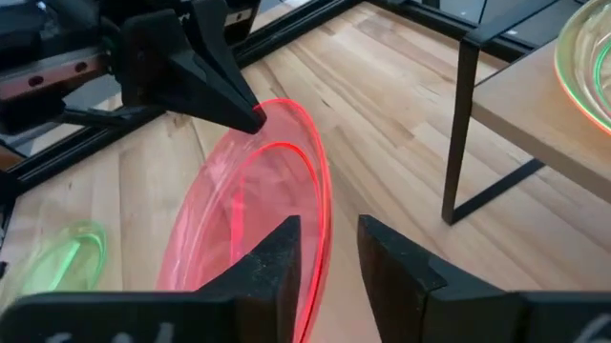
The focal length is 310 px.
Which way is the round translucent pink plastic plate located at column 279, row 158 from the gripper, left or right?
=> Left
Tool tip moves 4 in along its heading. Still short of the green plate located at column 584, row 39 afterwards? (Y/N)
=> N
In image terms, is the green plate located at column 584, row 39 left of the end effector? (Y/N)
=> N
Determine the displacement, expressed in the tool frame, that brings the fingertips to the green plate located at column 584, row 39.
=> 12.6 cm right / 6.5 cm up / 6.7 cm forward
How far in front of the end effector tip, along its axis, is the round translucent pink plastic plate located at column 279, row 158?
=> ~6.8 cm
